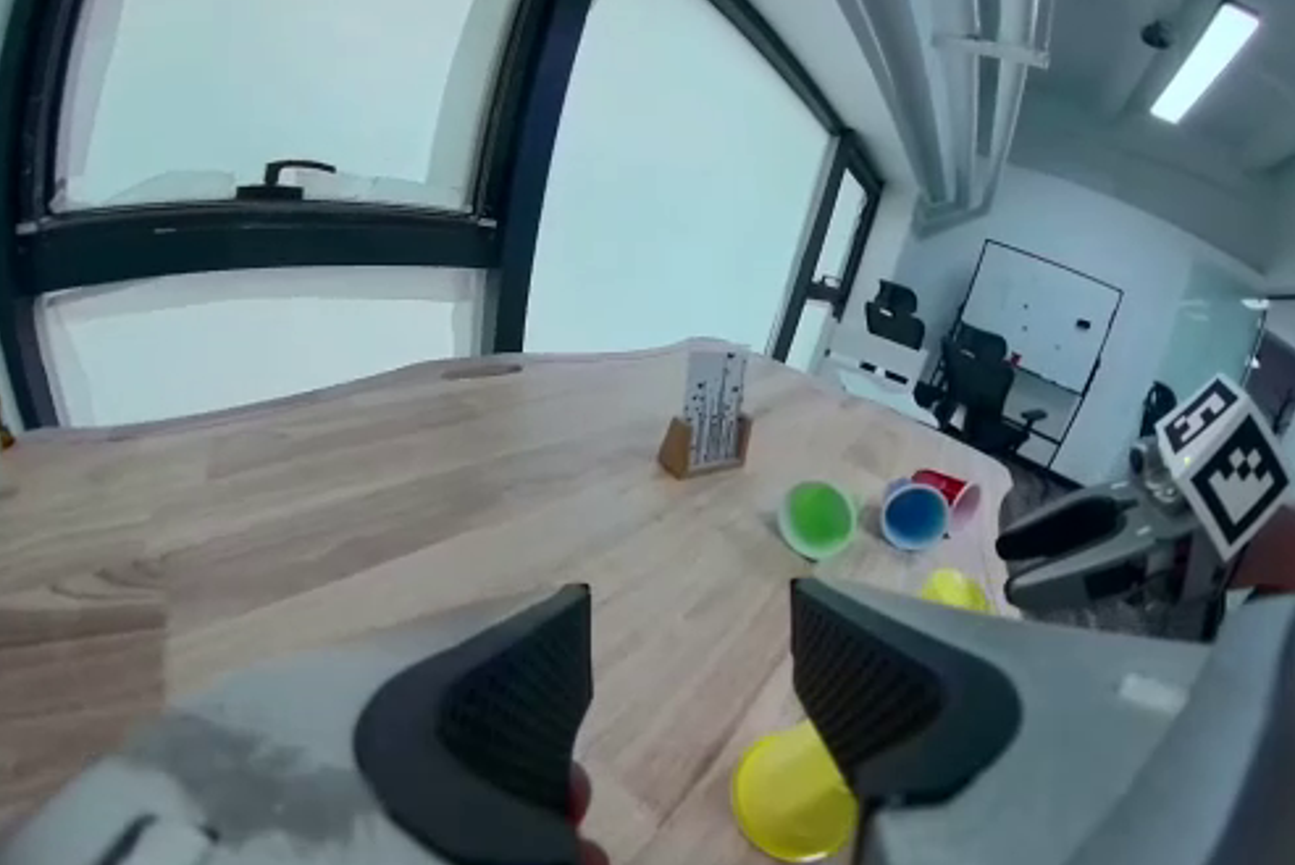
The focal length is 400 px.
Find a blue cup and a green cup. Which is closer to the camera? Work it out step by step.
Blue cup: at (912, 511), depth ≈ 38.0 cm
Green cup: at (818, 516), depth ≈ 34.3 cm
Comparison: 34.3 < 38.0
Closer to the camera: green cup
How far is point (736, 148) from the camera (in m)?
1.282
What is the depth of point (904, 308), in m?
2.204
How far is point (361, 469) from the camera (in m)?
0.294
